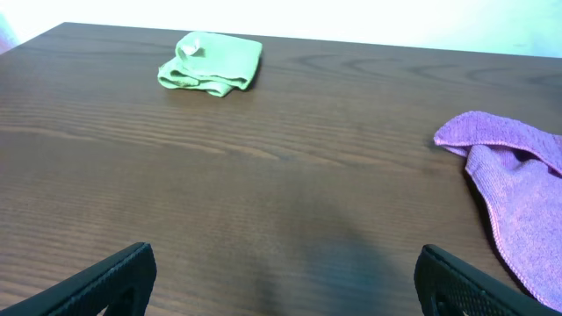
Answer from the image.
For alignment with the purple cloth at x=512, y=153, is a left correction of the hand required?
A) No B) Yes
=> A
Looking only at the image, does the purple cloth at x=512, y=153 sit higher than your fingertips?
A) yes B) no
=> A
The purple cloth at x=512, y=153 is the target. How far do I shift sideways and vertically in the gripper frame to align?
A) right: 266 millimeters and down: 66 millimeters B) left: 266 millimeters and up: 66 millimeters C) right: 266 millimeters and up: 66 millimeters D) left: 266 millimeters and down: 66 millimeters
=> A
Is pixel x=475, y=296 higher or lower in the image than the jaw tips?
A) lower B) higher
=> A
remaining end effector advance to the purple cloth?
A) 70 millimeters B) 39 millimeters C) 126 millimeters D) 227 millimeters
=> D
